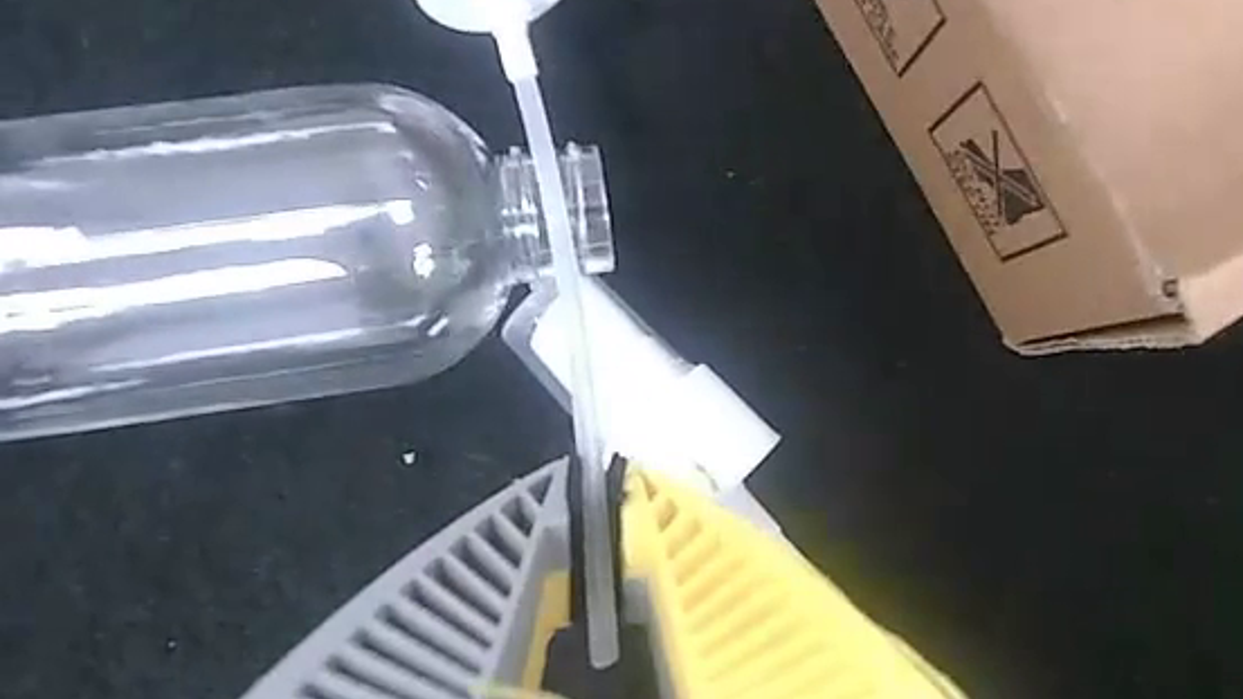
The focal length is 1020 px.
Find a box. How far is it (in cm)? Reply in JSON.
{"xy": [1140, 46], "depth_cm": 16.9}
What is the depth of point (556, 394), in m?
0.162
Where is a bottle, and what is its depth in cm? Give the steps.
Position in the image: (297, 243)
Opposite edges: (243, 94), (282, 400)
Span in pixels = sqrt((282 - 243)^2 + (400 - 94)^2) = 308 px
Real span ≈ 4.2 cm
Depth = focal length * real span / span in pixels = 1020 * 4.2 / 308 = 13.9 cm
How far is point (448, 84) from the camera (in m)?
0.168
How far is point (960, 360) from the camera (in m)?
0.168
